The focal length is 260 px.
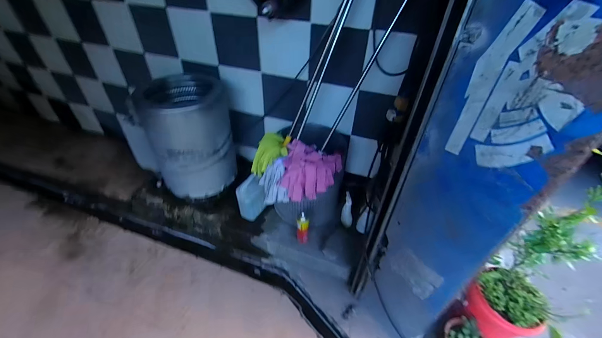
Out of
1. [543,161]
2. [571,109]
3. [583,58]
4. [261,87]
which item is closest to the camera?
[583,58]

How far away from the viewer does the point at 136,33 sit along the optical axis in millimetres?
1799

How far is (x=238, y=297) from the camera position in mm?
1469

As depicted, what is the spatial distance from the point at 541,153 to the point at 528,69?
0.613 feet

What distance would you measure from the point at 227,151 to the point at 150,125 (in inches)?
18.36

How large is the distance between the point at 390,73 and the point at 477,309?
1.26m

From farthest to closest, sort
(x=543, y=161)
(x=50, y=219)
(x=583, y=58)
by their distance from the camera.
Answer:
(x=50, y=219)
(x=543, y=161)
(x=583, y=58)

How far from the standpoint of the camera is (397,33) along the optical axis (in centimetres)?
110.7

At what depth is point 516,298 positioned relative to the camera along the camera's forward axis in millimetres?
1272

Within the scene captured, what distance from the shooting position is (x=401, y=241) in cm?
104.2

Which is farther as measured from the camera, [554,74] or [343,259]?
[343,259]

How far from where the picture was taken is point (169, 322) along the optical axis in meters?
1.40

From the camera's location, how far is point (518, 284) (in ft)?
4.33

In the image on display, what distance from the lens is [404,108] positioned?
1065 millimetres

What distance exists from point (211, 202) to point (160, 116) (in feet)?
2.12

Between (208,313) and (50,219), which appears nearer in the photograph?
(208,313)

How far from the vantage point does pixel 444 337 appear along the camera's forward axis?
1.38 meters

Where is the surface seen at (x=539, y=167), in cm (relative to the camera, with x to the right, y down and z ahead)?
(53.1, -0.3, 58.2)

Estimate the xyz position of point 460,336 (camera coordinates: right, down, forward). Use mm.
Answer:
(795, 835, 1302)

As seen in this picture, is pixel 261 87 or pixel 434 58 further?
pixel 261 87

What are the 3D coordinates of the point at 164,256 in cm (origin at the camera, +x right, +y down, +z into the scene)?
(-87.9, 56.5, 168.5)

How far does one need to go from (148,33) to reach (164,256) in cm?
151.6

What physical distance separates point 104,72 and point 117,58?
24.5cm
